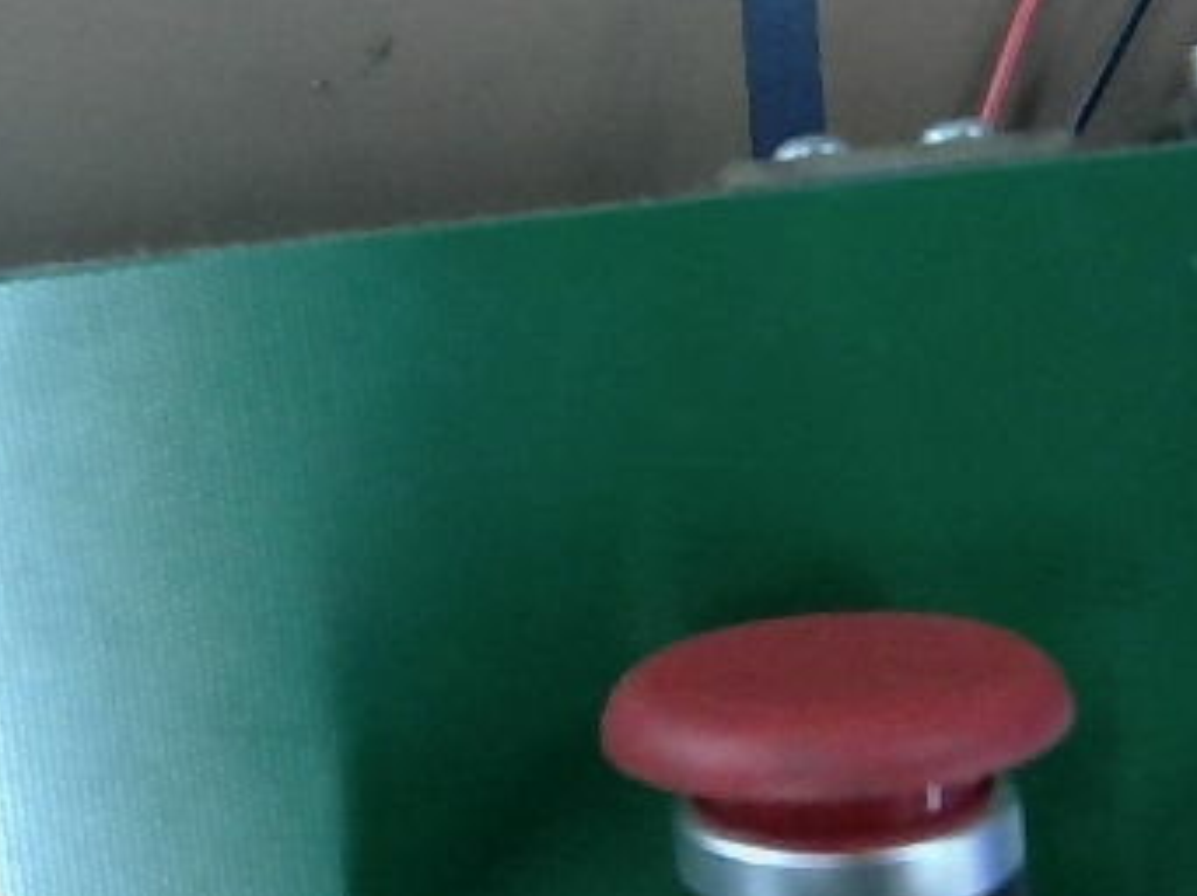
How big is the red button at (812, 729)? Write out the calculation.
Real span ≈ 4.1 cm
Opposite edges: (603, 729), (1065, 729)
Span in pixels = 1065 - 603 = 462 px
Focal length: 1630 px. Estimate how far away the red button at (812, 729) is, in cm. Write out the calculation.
Distance from the camera = focal length * real span / span in pixels = 1630 * 4.1 / 462 = 14.5 cm
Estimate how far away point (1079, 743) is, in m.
0.161
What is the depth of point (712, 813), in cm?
14.7
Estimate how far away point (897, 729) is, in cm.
13.8
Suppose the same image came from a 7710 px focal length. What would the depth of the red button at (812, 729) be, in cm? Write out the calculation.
Distance from the camera = focal length * real span / span in pixels = 7710 * 4.1 / 462 = 68.4 cm
